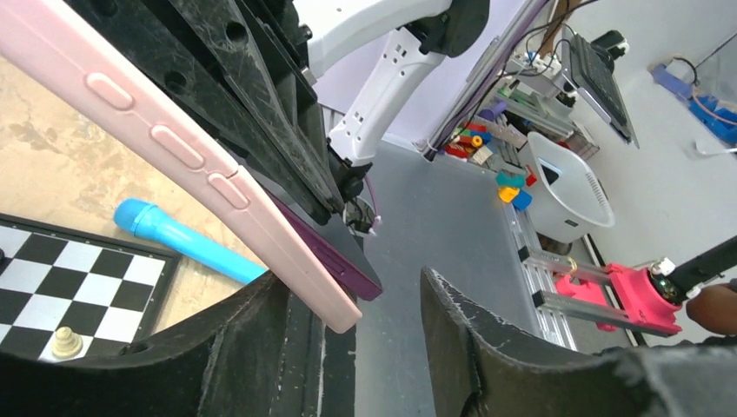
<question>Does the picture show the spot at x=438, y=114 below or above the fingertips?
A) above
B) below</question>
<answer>A) above</answer>
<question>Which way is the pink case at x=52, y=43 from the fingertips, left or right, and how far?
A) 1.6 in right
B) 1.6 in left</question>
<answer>B) 1.6 in left</answer>
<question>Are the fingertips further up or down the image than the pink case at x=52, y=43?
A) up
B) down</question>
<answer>B) down</answer>
